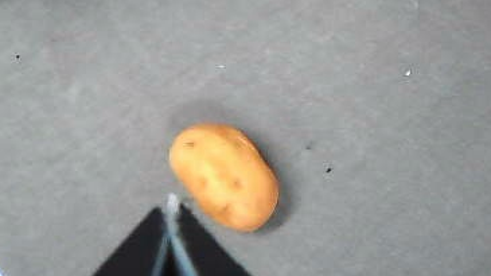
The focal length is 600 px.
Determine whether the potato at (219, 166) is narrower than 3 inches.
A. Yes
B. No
A
